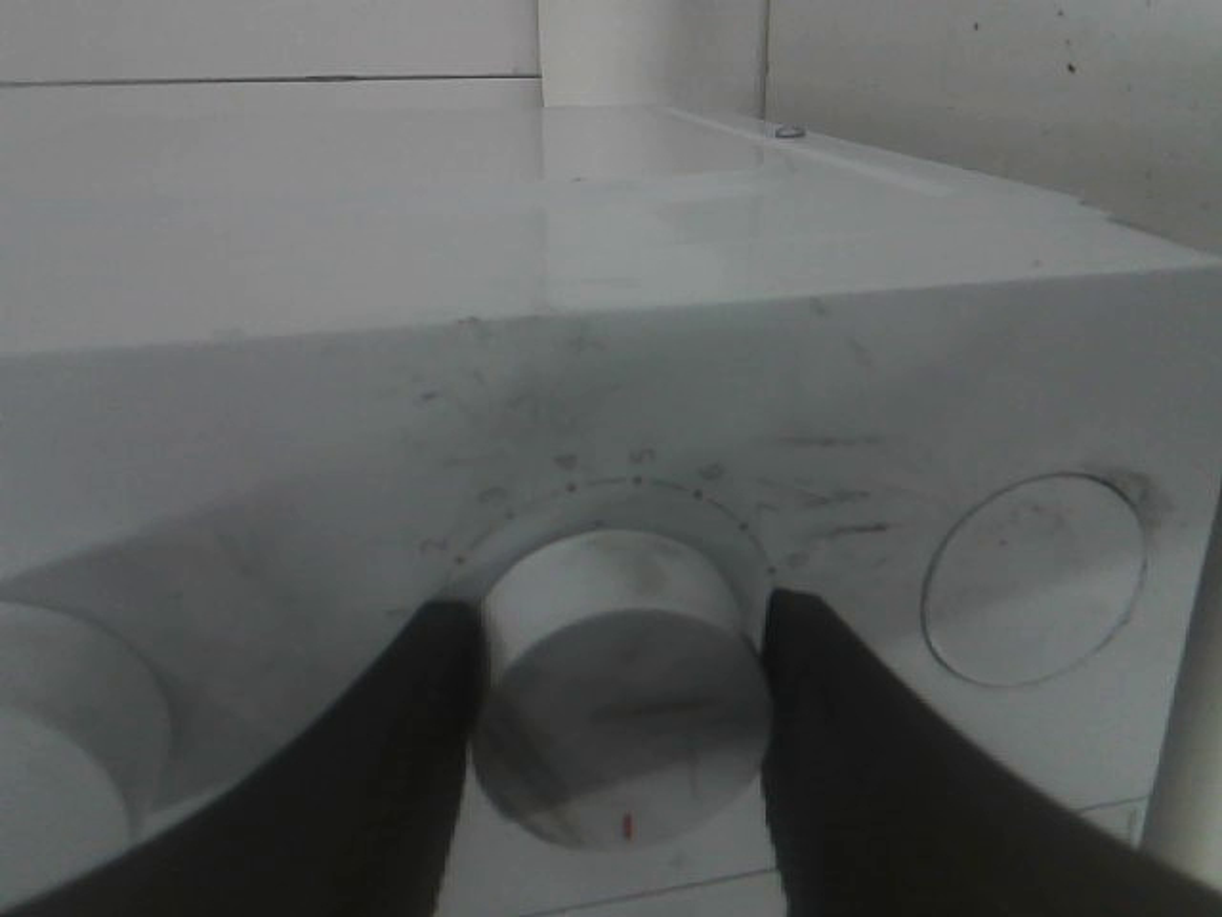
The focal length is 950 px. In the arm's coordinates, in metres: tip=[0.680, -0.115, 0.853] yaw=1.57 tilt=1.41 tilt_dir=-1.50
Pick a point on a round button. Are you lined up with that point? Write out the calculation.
Round button: at (1032, 583)
Spot straight below the gripper: (612, 668)
Error right in the picture ~ -0.009 m (measured parallel to the ground, though from here the point appears right of the landing spot)
Error up in the picture ~ 0.001 m
Picture right, in the arm's axes = (cos(yaw), sin(yaw)) = (cos(1.57), sin(1.57)) = (0.001, 1.000)
Picture up, in the arm's axes = (-sin(yaw), cos(yaw)) = (-1.000, 0.001)
Move = error right * picture right + error up * picture up = -0.009 * (0.001, 1.000) + 0.001 * (-1.000, 0.001) = (-0.001, -0.009) m
Goal = tip + move = (0.680, -0.115) + (-0.001, -0.009) = (0.679, -0.124) m
Length of the move = sqrt((-0.001)**2 + (-0.009)**2) = 0.009 m
Lined up (within 0.02 m)? 0.009 < 0.02, so yes
